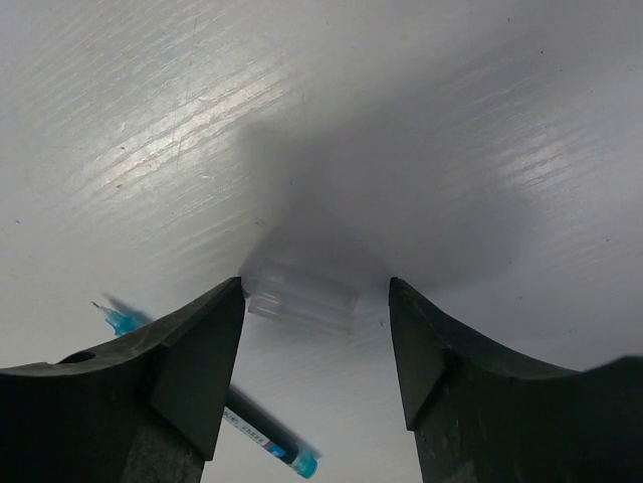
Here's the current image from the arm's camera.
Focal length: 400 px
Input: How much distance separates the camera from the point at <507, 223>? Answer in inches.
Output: Looks like 5.5 in.
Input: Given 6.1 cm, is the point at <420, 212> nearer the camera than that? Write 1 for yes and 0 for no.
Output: 0
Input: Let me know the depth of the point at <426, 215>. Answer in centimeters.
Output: 13.8 cm from the camera.
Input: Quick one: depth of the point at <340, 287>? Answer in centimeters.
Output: Estimated at 15.0 cm.
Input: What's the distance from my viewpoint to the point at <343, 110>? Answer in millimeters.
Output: Estimated at 125 mm.
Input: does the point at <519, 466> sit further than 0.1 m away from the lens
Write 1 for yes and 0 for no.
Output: 0
